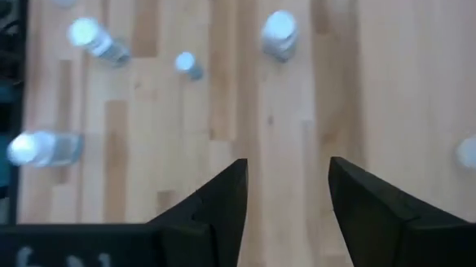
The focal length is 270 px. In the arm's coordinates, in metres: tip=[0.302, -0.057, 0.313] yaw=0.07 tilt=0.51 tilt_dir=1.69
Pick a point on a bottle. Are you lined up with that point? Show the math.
Bottle: at (42, 148)
Spot straight below the gripper: (277, 165)
Offset right in the image ≈ -0.329 m
Offset up in the image ≈ 0.024 m
Image right, in the arm's axes = (cos(yaw), sin(yaw)) = (cos(0.07), sin(0.07)) = (0.998, 0.070)
Image up, in the arm's axes = (-sin(yaw), cos(yaw)) = (-0.070, 0.998)
Move = offset right × image right + offset up × image up = -0.329 × (0.998, 0.070) + 0.024 × (-0.070, 0.998) = (-0.330, 0.001) m
New position = tip + move = (0.302, -0.057) + (-0.330, 0.001) = (-0.028, -0.056) m
Distance to move = √((-0.330)² + 0.001²) = 0.330 m
Lined up (within 0.02 m)? 0.330 ≥ 0.02, so no
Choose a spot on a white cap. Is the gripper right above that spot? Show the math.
White cap: at (279, 28)
Spot straight below the gripper: (277, 165)
Offset right in the image ≈ 0.004 m
Offset up in the image ≈ 0.187 m
Image right, in the arm's axes = (cos(yaw), sin(yaw)) = (cos(0.07), sin(0.07)) = (0.998, 0.070)
Image up, in the arm's axes = (-sin(yaw), cos(yaw)) = (-0.070, 0.998)
Move = offset right × image right + offset up × image up = 0.004 × (0.998, 0.070) + 0.187 × (-0.070, 0.998) = (-0.009, 0.187) m
New position = tip + move = (0.302, -0.057) + (-0.009, 0.187) = (0.293, 0.130) m
Distance to move = √((-0.009)² + 0.187²) = 0.187 m
Lined up (within 0.02 m)? 0.187 ≥ 0.02, so no
